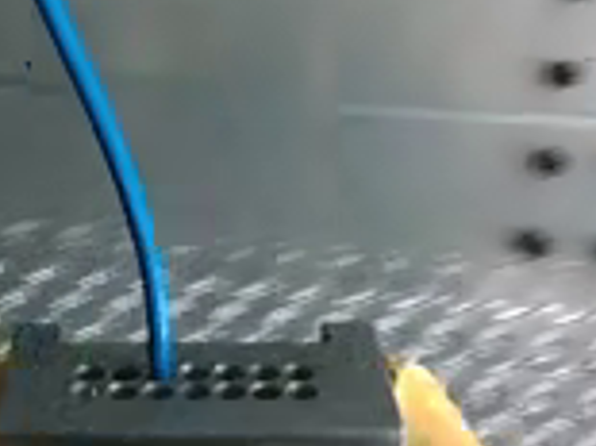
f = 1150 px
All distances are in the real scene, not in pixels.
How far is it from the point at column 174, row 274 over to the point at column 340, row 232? 63 millimeters.
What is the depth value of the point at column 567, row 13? 412 millimeters.
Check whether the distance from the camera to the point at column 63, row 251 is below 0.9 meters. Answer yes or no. Yes.
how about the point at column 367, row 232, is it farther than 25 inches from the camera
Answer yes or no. No.
